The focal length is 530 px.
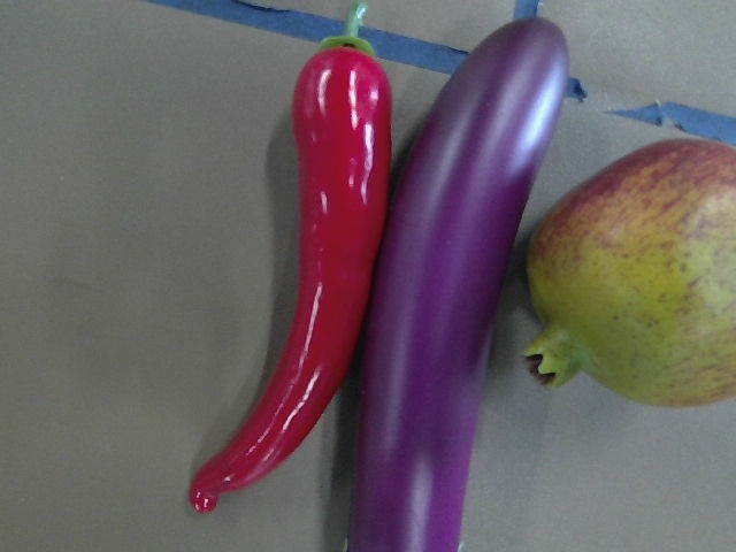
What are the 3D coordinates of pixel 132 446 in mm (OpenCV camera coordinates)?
(-88, 63, 200)

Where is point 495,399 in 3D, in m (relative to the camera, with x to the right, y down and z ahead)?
(0.048, 0.045, 0.201)

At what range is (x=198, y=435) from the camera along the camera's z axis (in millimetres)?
201

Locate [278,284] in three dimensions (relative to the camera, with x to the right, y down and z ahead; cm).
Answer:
(-3.4, 0.2, 20.1)

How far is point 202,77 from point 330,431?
0.14m

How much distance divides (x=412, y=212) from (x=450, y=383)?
0.180 ft

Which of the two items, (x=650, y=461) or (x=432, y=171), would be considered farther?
(x=650, y=461)

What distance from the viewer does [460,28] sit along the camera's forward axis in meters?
0.20

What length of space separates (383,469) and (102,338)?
0.12 metres

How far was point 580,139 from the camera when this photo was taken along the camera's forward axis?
0.662ft

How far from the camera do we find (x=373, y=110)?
0.571 feet

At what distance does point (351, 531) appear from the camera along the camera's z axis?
18.0 cm

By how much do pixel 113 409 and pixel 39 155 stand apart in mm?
99

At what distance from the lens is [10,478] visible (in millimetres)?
200

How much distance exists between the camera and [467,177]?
16.5cm

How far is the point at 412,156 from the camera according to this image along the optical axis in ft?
0.58

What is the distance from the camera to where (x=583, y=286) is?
0.476ft

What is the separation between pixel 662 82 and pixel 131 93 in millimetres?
201

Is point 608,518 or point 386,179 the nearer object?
point 386,179

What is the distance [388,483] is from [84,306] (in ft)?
0.42

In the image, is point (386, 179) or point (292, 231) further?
point (292, 231)
